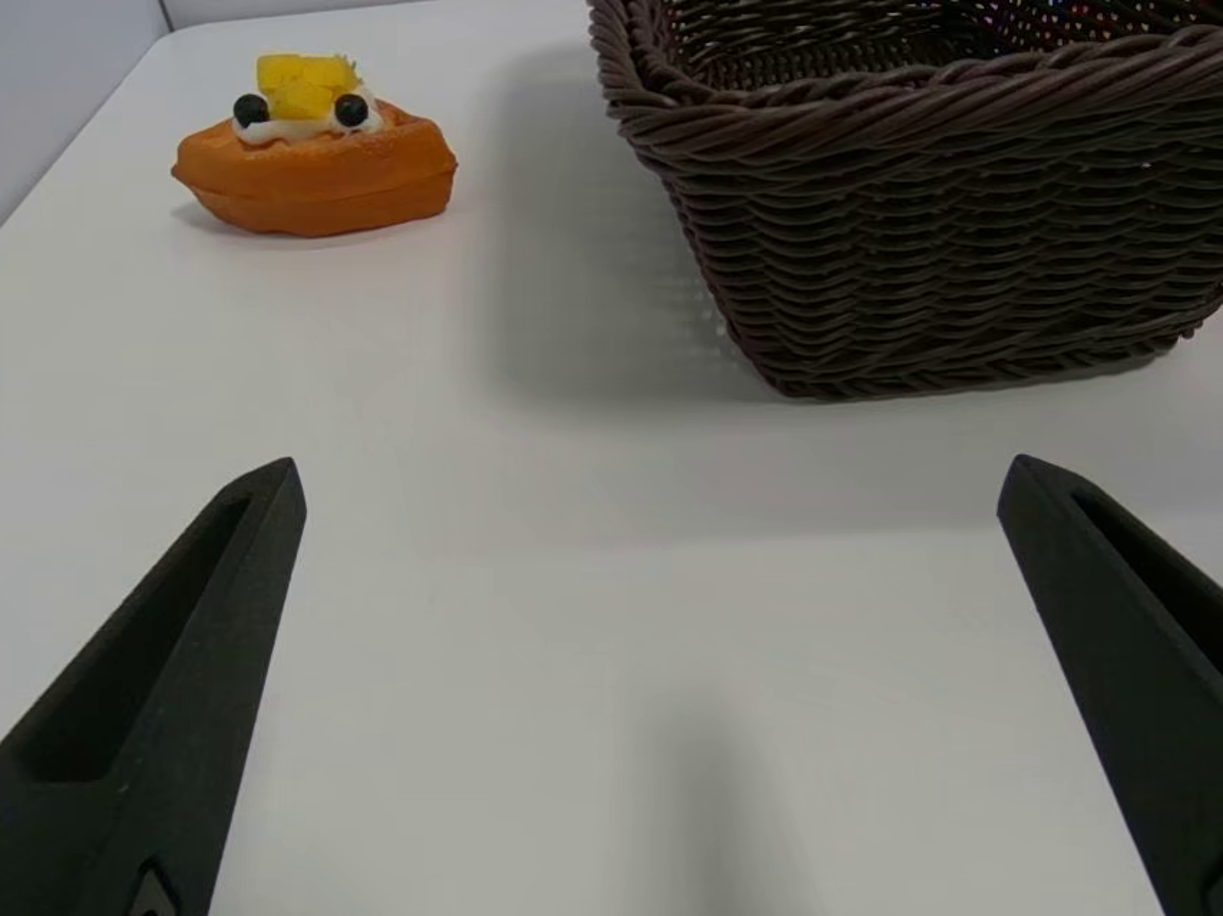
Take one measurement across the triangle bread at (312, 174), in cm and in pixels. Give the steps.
Real size ≈ 6.9 cm
Opposite edges: (268, 232), (373, 96)
Size in pixels = √((373 − 268)² + (232 − 96)²) = 172 px
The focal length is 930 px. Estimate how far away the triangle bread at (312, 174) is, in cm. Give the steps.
Distance = focal length × real size ÷ size in pixels = 930 × 6.9 ÷ 172 = 37.3 cm
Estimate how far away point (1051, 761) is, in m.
0.19
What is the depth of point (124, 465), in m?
0.29
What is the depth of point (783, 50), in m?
0.43
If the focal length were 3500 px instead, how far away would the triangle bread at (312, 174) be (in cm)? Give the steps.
Distance = focal length × real size ÷ size in pixels = 3500 × 6.9 ÷ 172 = 140.4 cm
